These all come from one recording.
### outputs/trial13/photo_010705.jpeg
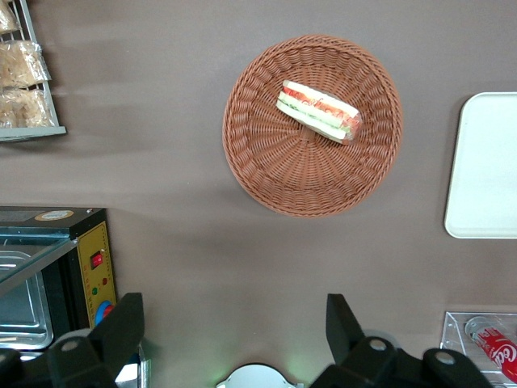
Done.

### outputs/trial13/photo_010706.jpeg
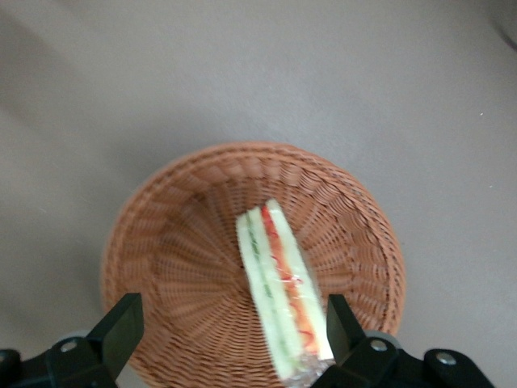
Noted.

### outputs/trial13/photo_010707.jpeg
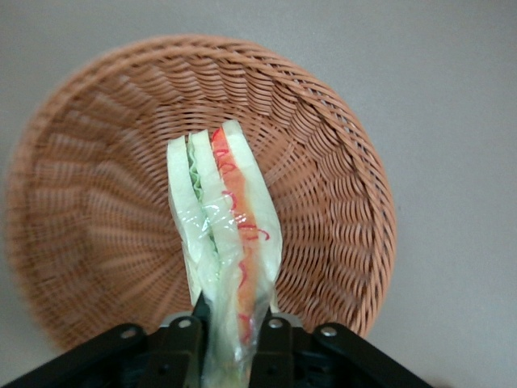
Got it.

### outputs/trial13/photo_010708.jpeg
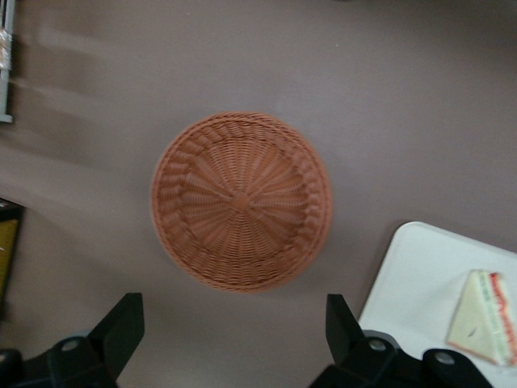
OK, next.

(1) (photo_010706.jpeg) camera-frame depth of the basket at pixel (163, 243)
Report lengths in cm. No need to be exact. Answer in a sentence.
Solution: It's roughly 34 cm from the lens.
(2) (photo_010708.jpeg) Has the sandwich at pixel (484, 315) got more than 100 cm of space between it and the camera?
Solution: No
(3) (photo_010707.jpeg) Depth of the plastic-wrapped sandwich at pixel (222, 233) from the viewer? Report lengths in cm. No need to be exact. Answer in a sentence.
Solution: The depth is 14 cm.
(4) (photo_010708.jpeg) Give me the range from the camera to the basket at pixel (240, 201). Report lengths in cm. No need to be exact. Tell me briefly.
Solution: Estimated at 54 cm.
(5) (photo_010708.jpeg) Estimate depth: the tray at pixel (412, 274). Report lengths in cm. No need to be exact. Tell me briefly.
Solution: Roughly 54 cm from the viewpoint.
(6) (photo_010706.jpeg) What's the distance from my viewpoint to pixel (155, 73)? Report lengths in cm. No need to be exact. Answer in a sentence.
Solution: The camera is 32 cm from pixel (155, 73).
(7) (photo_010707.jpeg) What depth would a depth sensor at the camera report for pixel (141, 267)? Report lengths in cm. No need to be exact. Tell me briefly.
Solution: Around 28 cm.
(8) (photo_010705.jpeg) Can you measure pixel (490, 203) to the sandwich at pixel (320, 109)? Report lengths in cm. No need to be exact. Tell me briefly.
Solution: approx 39 cm
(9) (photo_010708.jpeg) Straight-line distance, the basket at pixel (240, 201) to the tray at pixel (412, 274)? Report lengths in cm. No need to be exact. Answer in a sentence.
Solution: That's roughly 32 cm.
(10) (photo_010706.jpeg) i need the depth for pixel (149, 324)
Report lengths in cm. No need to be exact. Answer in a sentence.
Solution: I'd say 33 cm.
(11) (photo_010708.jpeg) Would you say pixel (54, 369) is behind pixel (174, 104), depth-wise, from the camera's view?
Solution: No
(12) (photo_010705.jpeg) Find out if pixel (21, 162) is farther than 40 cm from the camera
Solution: Yes
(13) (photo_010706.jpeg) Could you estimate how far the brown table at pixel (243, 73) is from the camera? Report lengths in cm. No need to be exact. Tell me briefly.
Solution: Maybe 32 cm.
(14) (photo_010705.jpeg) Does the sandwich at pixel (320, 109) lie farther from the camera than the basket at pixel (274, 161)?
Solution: No
